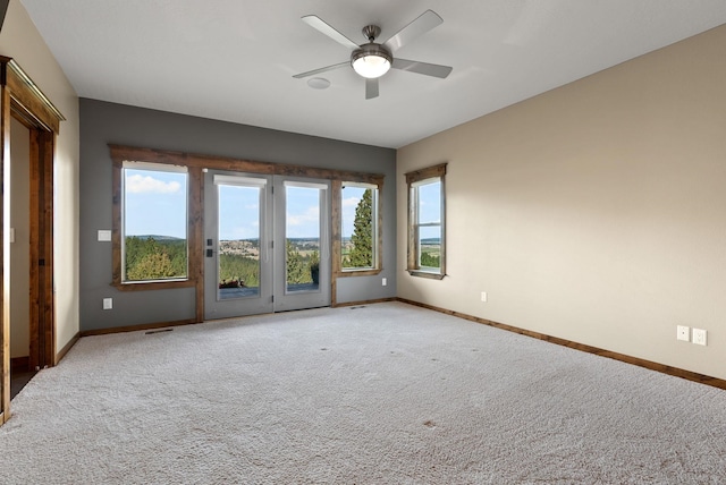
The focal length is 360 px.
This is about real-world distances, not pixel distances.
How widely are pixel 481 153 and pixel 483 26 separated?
7.07ft

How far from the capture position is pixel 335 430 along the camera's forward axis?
2076 millimetres

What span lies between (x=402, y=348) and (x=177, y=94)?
12.1ft

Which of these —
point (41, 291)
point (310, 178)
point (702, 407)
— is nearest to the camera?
point (702, 407)

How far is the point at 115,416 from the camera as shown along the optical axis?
223 centimetres

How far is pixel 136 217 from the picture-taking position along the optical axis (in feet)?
14.4

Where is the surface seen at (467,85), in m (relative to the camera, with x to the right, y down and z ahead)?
(1.10, -1.65, 3.76)

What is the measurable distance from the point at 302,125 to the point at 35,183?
3019mm

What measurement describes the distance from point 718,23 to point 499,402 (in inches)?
126

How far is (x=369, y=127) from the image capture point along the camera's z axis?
17.0 ft

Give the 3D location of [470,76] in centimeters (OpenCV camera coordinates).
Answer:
(106, -164, 354)

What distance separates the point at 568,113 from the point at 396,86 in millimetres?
1807

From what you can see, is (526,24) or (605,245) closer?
(526,24)

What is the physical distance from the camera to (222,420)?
2.18 m

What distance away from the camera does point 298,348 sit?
11.9 feet

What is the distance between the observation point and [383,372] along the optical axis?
2.97m

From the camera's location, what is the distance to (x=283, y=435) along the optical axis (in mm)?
2016

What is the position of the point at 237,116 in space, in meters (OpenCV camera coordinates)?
(-1.64, -1.66, 4.69)

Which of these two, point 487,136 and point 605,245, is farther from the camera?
point 487,136

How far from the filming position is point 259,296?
5102 millimetres

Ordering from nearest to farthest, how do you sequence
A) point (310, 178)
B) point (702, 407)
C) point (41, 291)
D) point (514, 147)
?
1. point (702, 407)
2. point (41, 291)
3. point (514, 147)
4. point (310, 178)

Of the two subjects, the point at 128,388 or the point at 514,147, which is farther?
the point at 514,147

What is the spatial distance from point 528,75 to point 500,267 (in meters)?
2.18
